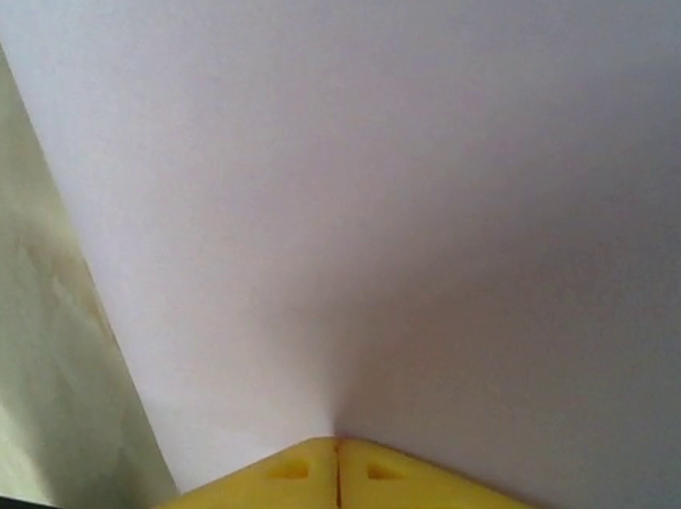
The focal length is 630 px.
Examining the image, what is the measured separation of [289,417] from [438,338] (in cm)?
3.5

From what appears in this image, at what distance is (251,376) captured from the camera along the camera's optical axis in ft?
0.347

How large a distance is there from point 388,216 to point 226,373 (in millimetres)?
49

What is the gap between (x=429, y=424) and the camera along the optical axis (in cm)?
8.3

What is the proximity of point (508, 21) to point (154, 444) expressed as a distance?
118 millimetres

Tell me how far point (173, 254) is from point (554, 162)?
0.072m

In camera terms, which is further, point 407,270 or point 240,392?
point 240,392

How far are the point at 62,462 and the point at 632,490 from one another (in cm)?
17.1

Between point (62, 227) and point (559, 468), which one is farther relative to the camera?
point (62, 227)

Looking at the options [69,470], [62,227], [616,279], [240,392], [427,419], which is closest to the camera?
[616,279]

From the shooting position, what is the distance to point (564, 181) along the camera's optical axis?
0.063 meters

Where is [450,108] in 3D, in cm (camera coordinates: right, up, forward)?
(1.2, 1.6, 7.0)

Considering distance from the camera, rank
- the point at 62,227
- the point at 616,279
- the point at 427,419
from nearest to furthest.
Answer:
the point at 616,279
the point at 427,419
the point at 62,227

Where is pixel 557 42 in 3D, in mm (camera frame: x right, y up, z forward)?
(21, 21, 61)

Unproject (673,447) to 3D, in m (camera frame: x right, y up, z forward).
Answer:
(0.033, -0.019, 0.062)

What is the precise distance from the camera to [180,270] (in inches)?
4.43

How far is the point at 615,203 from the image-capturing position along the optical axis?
0.199 ft

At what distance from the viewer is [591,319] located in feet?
0.215

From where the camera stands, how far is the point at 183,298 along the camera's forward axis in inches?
4.49

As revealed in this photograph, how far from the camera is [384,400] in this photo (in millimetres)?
88

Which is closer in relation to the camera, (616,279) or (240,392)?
(616,279)

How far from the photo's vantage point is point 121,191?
123 mm

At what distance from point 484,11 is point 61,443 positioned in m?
0.176
